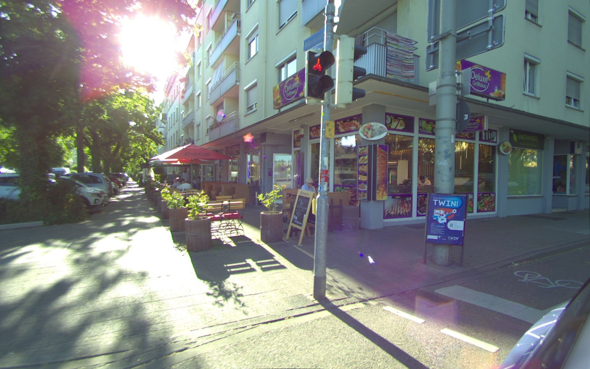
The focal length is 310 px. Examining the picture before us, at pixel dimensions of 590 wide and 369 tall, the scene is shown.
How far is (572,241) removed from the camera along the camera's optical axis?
23.2 feet

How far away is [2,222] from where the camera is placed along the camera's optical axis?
27.8 feet

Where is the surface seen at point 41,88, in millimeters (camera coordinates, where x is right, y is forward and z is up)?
(-6378, 7789, 2264)

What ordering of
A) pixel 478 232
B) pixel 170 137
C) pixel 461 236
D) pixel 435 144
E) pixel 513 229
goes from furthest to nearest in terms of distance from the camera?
pixel 170 137
pixel 513 229
pixel 478 232
pixel 461 236
pixel 435 144

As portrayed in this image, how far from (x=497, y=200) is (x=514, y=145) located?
6.48 feet

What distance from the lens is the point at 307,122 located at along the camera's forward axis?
35.6ft

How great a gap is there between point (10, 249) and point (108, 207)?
8373 millimetres

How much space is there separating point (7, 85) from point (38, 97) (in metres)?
0.64

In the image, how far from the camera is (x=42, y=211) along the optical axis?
925cm

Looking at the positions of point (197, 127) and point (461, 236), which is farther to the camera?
point (197, 127)

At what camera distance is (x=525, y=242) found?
6.81 m

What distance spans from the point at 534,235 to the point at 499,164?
4039mm

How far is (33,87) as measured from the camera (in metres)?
7.89

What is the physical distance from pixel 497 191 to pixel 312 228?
7.72 meters

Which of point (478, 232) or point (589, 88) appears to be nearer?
point (478, 232)

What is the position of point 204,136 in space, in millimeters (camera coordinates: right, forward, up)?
(-7174, 25377, 3599)

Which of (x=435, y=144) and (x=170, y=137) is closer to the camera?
(x=435, y=144)

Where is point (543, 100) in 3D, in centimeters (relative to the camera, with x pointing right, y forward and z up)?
(991, 1198, 306)

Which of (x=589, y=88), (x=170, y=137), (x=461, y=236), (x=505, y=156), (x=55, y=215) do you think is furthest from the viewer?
(x=170, y=137)

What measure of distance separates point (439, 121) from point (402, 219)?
12.4 feet

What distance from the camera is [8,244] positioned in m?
6.59

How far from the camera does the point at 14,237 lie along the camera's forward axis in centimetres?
724

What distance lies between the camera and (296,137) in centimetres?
1181
